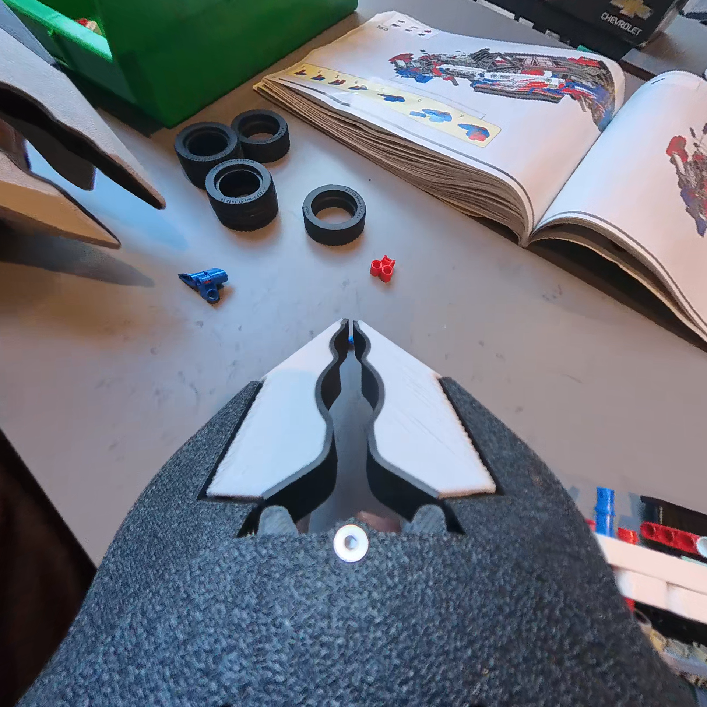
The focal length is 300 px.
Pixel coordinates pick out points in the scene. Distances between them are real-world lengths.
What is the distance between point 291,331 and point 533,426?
14.7 centimetres

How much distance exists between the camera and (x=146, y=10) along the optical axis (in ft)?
0.60

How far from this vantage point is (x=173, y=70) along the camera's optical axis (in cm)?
21.4

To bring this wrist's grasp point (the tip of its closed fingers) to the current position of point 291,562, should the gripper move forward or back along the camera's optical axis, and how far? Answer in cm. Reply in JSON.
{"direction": "back", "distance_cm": 10.4}

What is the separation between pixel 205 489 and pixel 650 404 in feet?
0.76

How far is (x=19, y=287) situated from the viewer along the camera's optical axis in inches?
7.06

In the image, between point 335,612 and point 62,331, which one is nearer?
point 335,612

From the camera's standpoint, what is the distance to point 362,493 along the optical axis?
0.483ft

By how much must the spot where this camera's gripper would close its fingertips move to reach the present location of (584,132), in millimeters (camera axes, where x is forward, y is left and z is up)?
(69, -173, 151)

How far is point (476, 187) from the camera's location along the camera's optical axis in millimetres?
201

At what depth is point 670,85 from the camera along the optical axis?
8.87 inches

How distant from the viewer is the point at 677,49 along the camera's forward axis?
0.33 m

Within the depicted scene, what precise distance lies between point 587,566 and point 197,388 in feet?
0.56

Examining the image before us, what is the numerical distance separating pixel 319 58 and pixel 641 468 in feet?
1.27

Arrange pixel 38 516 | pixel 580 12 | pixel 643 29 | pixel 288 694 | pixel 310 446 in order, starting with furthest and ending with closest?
pixel 580 12, pixel 643 29, pixel 38 516, pixel 310 446, pixel 288 694

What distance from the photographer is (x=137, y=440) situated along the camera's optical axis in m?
0.15

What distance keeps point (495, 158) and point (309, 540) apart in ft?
0.78

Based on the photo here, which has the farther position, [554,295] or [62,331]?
[554,295]

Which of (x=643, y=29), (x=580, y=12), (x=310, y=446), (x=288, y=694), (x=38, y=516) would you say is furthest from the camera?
(x=580, y=12)

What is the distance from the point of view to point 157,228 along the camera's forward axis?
7.93 inches

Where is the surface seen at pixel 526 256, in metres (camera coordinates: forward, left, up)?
(0.209, -0.122, 0.068)

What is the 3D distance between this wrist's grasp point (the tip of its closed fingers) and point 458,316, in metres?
0.08

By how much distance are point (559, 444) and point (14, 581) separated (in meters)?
0.31

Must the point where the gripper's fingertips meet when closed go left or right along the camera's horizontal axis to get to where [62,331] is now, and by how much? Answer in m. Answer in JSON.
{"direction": "left", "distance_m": 0.167}

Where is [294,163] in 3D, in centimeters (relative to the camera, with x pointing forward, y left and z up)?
(23.2, 4.6, 14.9)

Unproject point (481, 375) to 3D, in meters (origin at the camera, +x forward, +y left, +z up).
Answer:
(0.174, -0.075, -0.013)

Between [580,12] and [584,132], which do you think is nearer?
[584,132]
